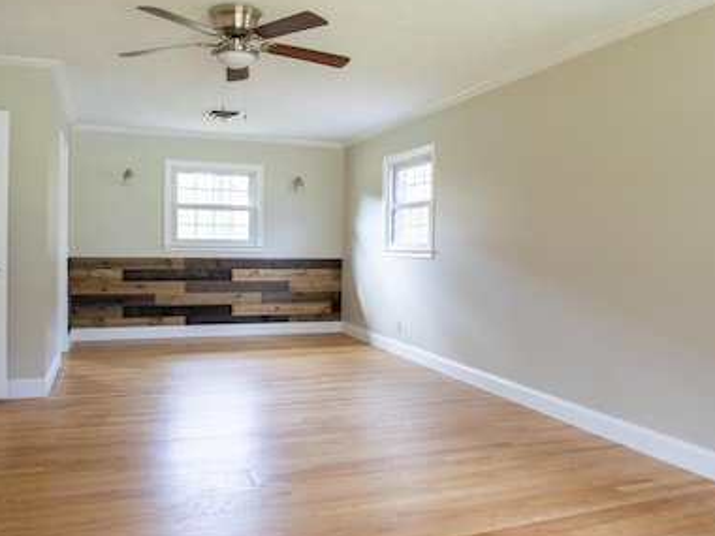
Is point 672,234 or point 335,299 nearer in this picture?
point 672,234

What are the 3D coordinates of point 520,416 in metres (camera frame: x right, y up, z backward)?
(1.10, -1.00, -4.19)

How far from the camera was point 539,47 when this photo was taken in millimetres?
3959

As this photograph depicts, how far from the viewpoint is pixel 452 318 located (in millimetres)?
5420

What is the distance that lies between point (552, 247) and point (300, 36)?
216 cm

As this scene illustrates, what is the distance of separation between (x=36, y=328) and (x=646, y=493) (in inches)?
160

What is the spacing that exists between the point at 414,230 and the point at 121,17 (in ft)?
11.6

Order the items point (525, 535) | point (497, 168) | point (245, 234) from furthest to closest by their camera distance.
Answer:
point (245, 234)
point (497, 168)
point (525, 535)

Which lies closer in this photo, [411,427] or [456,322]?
[411,427]

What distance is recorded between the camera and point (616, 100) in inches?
144

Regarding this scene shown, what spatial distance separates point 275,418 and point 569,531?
6.79ft

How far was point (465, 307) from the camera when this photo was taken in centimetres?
521

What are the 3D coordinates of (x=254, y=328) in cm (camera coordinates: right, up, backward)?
(-126, -74, -758)

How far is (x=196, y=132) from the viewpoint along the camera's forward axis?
23.7 ft

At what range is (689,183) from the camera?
321 centimetres

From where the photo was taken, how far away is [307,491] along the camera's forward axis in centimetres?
287

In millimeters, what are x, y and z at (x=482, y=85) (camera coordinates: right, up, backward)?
(990, 1447, -4850)

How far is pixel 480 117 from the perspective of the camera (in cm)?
497

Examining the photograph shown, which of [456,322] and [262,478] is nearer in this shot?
[262,478]

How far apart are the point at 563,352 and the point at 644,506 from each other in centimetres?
142

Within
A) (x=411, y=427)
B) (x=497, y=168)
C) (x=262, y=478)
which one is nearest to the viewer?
(x=262, y=478)

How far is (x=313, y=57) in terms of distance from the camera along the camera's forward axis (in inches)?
133

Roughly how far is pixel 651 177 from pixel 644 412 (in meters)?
1.32
